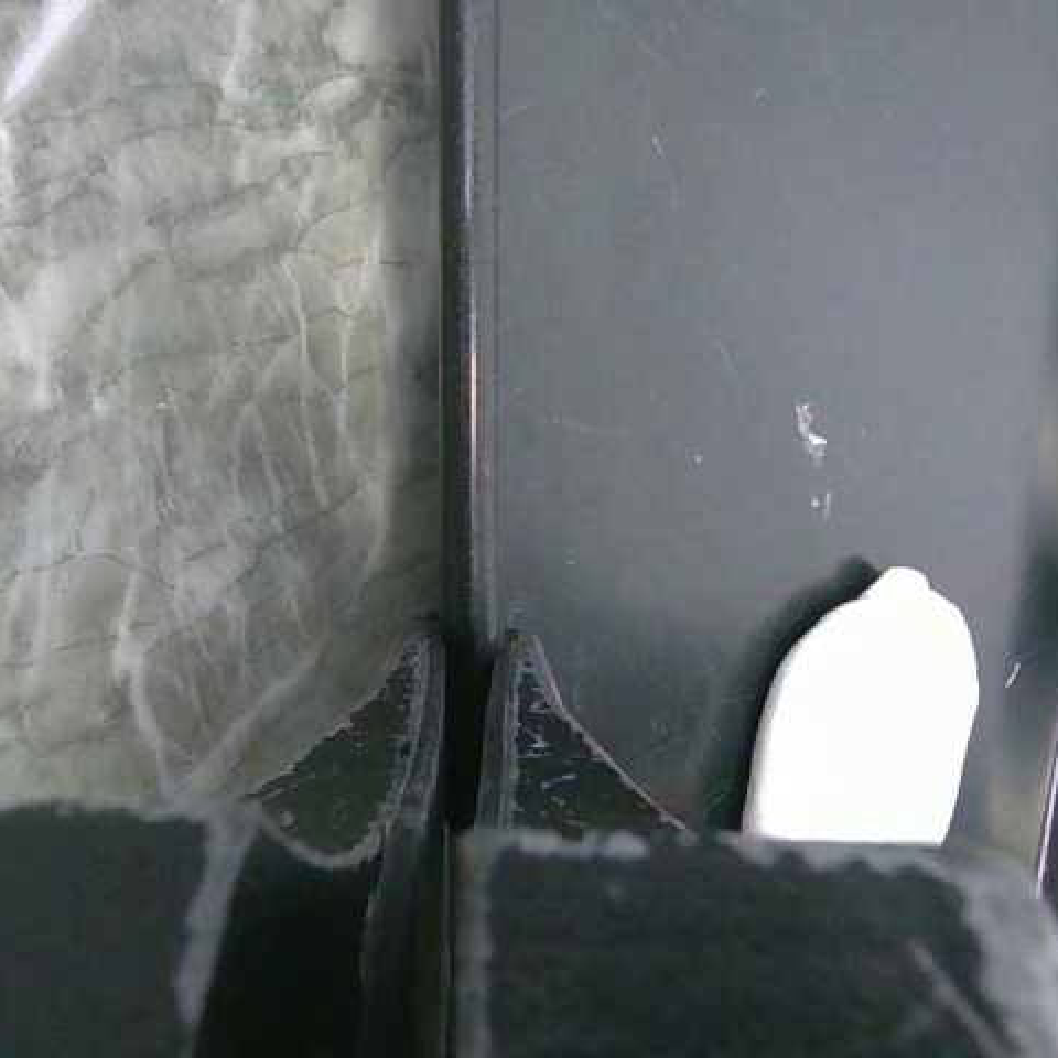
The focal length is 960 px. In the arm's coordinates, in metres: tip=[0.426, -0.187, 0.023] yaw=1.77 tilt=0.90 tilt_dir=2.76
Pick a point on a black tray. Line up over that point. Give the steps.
Black tray: pixel (739, 287)
Where the gripper would land: (452, 631)
Offset right in the image ≈ 0.059 m
Offset up in the image ≈ 0.059 m
Image right, in the arm's axes = (cos(yaw), sin(yaw)) = (cos(1.77), sin(1.77)) = (-0.198, 0.980)
Image up, in the arm's axes = (-sin(yaw), cos(yaw)) = (-0.980, -0.198)
Move = offset right × image right + offset up × image up = 0.059 × (-0.198, 0.980) + 0.059 × (-0.980, -0.198) = (-0.070, 0.046) m
New position = tip + move = (0.426, -0.187) + (-0.070, 0.046) = (0.356, -0.141) m
Length of the move = √((-0.070)² + 0.046²) = 0.084 m
Lined up to begin with (within 0.02 m)? 0.084 ≥ 0.02, so no
